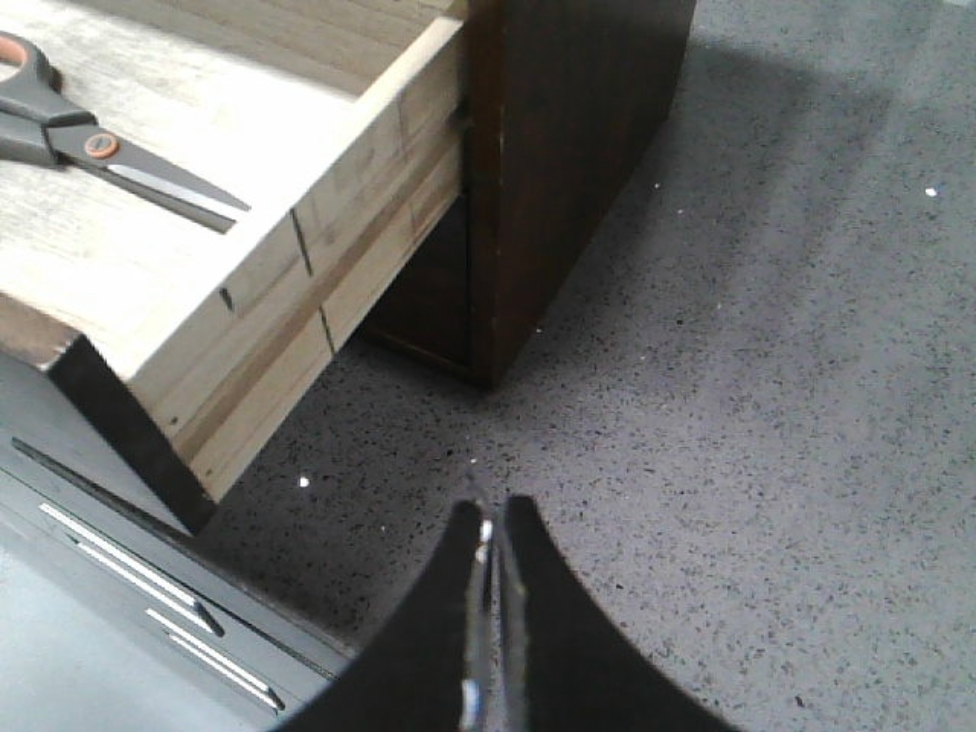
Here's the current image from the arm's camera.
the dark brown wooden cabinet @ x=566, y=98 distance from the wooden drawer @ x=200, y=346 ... 17.0 cm
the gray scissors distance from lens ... 26.1 cm
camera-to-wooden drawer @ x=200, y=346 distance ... 16.5 cm
